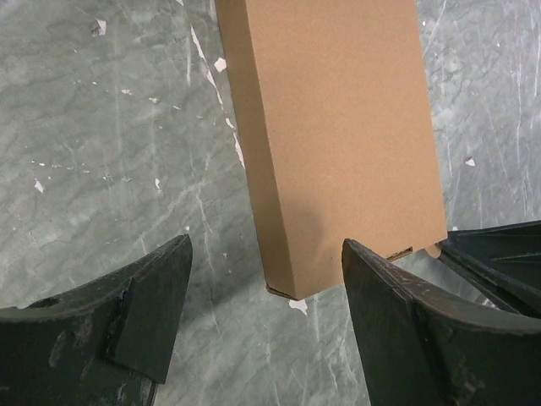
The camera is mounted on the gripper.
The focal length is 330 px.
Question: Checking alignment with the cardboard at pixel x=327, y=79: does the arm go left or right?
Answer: right

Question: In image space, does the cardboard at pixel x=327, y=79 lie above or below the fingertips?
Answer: above

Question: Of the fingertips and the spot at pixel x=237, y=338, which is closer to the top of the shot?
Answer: the fingertips

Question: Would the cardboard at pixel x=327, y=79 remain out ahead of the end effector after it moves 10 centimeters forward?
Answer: no

